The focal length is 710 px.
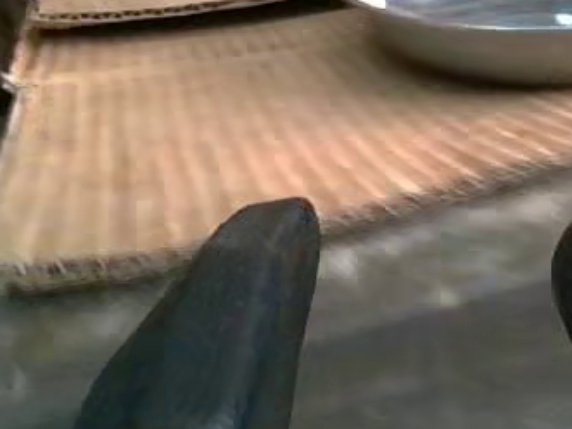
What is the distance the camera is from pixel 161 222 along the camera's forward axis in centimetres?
17.6

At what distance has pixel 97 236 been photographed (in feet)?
0.567

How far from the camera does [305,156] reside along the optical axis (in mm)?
202

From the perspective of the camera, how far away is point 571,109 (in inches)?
8.10

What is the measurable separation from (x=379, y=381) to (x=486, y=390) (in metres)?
0.029

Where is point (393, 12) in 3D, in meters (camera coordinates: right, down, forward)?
(0.036, -0.067, 0.231)

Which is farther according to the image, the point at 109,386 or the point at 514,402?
the point at 514,402

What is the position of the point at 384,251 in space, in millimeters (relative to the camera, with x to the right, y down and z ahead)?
(23, 9, 165)

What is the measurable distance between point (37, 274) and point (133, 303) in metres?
0.021

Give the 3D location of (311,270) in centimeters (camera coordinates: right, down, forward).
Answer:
(0.4, 0.8, 9.8)

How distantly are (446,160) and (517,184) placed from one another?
0.020 meters

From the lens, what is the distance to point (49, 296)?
167 mm

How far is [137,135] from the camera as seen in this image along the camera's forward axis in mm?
229

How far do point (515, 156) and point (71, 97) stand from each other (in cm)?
16.3

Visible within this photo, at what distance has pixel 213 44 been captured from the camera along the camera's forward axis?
1.025 feet

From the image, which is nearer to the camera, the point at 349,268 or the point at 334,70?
the point at 349,268

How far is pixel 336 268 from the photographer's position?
163mm

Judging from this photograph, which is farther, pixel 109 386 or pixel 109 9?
pixel 109 9

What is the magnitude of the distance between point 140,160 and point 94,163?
1.3 centimetres

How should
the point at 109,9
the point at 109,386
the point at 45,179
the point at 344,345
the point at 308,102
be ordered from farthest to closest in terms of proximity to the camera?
the point at 109,9
the point at 308,102
the point at 45,179
the point at 344,345
the point at 109,386

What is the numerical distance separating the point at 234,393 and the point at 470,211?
122 millimetres

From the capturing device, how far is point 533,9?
29.6cm

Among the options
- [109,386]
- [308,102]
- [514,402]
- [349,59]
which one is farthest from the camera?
[349,59]
